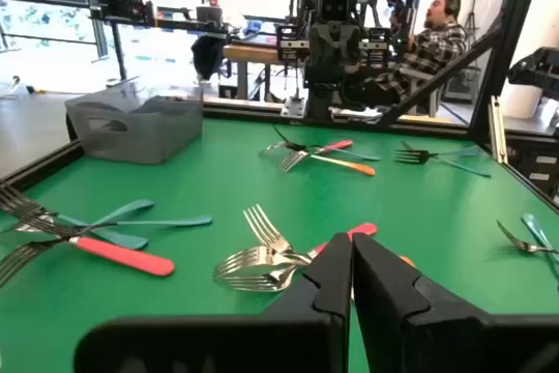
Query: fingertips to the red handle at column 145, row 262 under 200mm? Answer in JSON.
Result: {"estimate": false}
